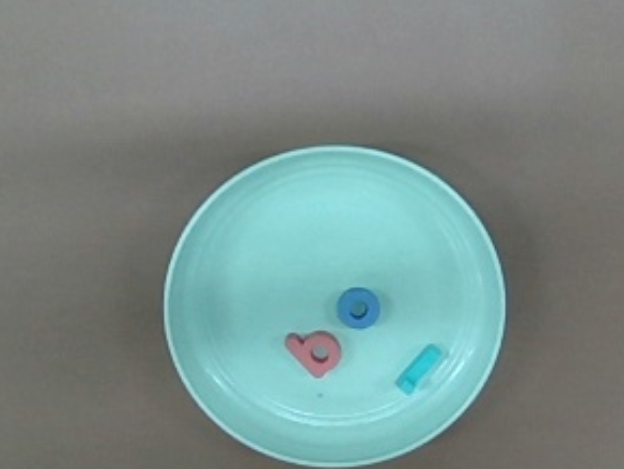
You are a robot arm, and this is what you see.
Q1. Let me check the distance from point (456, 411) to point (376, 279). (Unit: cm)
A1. 9.1

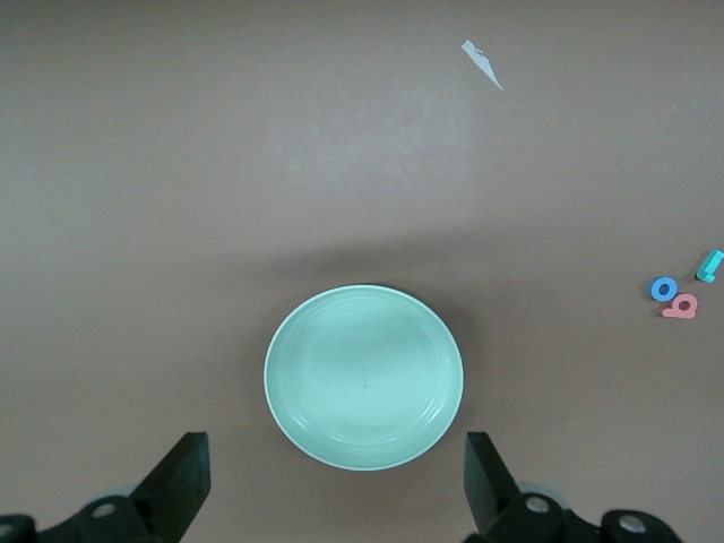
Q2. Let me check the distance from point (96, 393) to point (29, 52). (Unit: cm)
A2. 34.3

